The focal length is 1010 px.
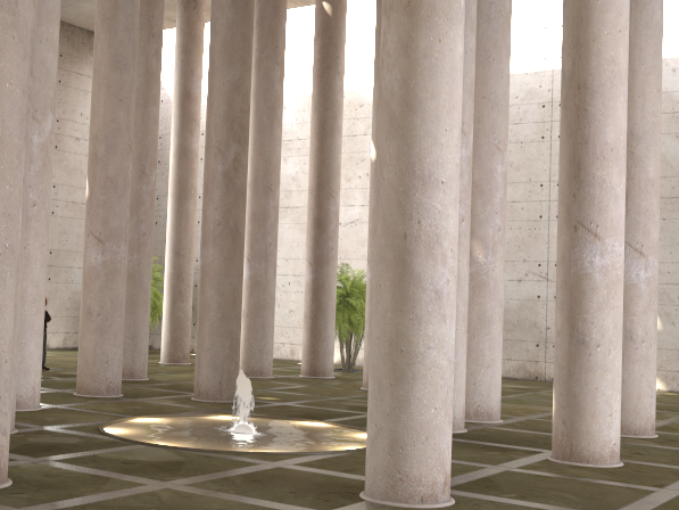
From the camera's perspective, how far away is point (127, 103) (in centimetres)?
1787

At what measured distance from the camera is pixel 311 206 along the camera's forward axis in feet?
81.5

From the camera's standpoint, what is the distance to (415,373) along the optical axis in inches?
367

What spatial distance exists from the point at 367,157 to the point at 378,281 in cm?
2073

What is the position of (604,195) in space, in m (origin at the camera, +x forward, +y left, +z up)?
(12.52, -3.19, 0.72)

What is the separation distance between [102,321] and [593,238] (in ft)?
29.2

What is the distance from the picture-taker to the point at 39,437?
482 inches

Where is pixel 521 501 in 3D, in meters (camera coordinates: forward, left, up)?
(9.83, -1.72, -2.35)

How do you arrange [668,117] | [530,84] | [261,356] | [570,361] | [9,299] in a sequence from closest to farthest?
1. [9,299]
2. [570,361]
3. [261,356]
4. [668,117]
5. [530,84]

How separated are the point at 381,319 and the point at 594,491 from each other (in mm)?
3093

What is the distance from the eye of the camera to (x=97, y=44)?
1786 centimetres

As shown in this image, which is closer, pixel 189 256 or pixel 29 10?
pixel 29 10

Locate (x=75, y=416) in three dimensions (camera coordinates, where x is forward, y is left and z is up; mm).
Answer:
(14605, 3881, -2372)

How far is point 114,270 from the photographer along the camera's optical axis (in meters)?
17.6

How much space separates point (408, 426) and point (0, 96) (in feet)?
15.8

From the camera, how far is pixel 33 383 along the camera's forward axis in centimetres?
1504

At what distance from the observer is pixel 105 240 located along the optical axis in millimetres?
17578

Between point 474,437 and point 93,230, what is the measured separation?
761 centimetres

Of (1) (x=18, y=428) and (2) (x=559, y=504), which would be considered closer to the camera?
(2) (x=559, y=504)

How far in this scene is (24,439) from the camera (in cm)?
1200

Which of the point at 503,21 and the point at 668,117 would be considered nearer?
the point at 503,21

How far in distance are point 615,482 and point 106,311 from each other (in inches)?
377

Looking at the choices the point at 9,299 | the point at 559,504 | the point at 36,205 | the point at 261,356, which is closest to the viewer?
the point at 9,299
